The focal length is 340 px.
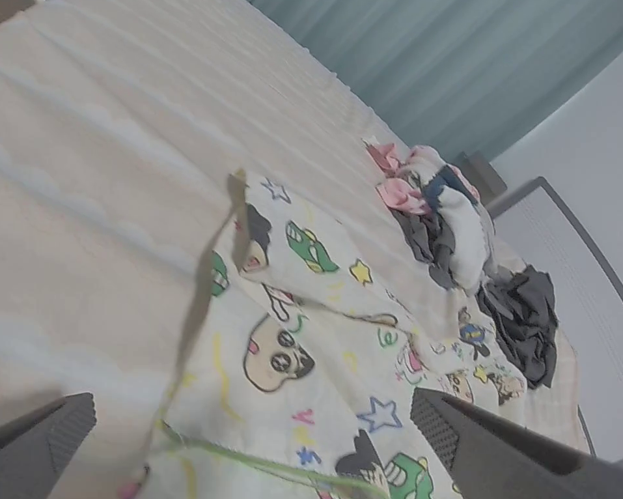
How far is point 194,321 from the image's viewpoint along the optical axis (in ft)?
0.529

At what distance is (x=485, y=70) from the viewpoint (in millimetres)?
1505

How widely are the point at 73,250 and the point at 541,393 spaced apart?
38.17 inches

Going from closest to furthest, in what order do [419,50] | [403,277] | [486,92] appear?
[403,277] < [419,50] < [486,92]

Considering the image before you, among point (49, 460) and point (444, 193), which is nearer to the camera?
point (49, 460)

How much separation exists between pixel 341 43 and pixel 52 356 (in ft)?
4.901

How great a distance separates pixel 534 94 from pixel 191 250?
2.204 m

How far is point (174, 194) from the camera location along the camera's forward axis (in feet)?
0.663

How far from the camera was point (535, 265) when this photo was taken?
1638mm

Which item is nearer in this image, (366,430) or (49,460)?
(49,460)

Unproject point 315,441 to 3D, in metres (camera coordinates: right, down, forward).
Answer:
(0.004, 0.095, 0.156)

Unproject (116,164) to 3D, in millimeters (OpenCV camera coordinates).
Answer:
(-117, -51, 178)

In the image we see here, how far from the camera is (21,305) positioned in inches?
3.97

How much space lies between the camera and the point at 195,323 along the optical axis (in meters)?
0.161

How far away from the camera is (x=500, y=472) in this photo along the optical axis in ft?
0.202

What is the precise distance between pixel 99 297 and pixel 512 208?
2.138m

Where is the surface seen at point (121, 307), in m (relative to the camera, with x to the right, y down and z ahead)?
(-0.085, 0.027, 0.136)

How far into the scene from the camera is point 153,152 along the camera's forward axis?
0.208 metres

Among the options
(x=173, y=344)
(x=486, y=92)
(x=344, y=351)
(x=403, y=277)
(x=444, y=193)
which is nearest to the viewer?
(x=173, y=344)

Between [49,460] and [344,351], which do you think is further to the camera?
[344,351]

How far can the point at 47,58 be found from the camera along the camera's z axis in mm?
175

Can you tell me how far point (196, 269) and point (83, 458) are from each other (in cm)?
11.3

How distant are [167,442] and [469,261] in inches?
21.51
